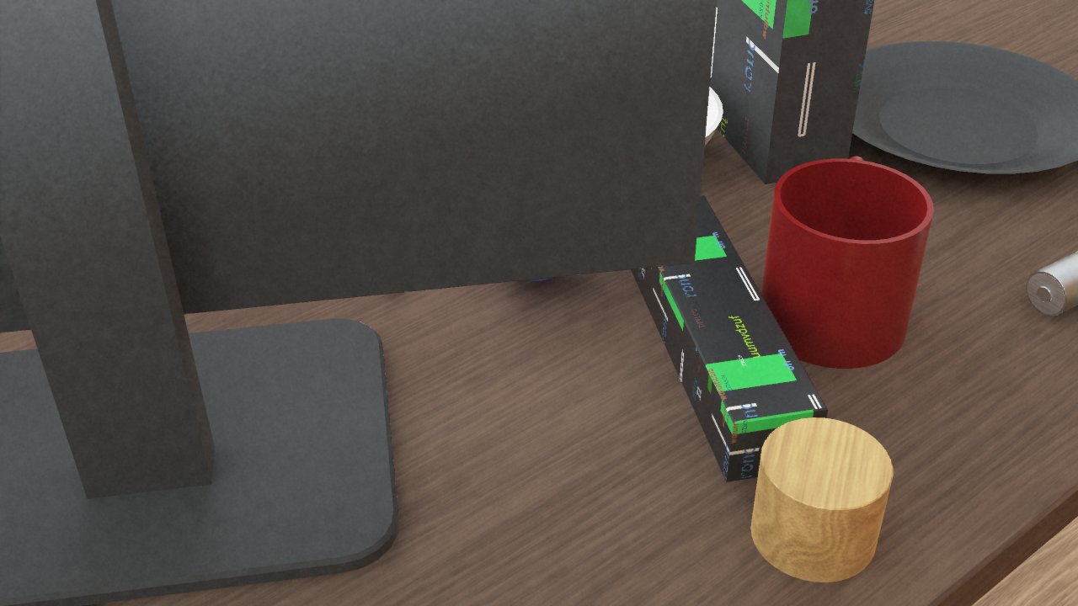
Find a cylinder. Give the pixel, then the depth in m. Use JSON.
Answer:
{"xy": [820, 499], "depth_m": 0.507}

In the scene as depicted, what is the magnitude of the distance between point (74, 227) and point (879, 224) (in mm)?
407

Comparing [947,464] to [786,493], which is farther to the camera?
[947,464]

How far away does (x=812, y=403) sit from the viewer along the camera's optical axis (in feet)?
1.849

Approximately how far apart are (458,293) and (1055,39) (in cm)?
53.5

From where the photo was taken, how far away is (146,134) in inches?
19.07

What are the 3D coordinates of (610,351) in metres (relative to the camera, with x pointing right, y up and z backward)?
(0.037, -0.025, -0.654)

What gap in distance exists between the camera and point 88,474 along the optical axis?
550 mm

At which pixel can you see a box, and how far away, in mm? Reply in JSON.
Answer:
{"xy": [728, 349], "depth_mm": 594}

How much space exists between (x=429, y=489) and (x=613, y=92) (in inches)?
7.98

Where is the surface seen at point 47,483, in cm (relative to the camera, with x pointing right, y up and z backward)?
(-22.4, -8.2, -56.7)

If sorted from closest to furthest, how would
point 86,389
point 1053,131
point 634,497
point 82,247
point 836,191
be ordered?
1. point 82,247
2. point 86,389
3. point 634,497
4. point 836,191
5. point 1053,131

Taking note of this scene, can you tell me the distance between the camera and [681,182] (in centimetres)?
53.8

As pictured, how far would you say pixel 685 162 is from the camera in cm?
53.2

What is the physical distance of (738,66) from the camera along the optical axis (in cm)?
78.5

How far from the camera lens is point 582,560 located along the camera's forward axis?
21.33 inches

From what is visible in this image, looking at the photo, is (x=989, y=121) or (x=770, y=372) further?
(x=989, y=121)

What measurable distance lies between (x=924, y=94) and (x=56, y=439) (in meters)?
0.605

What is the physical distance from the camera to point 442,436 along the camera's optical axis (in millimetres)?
604
